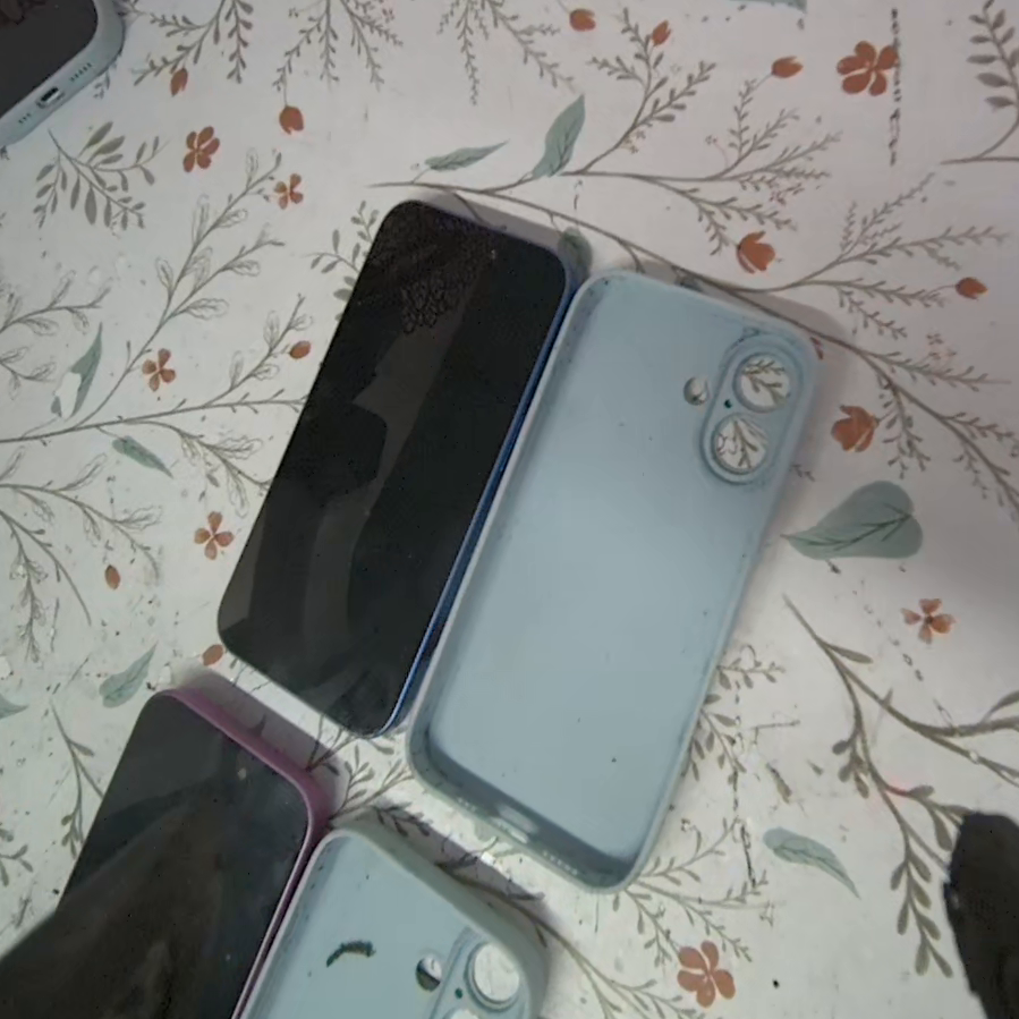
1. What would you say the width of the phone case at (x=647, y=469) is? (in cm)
8 centimeters.
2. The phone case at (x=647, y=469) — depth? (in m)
0.22 meters.
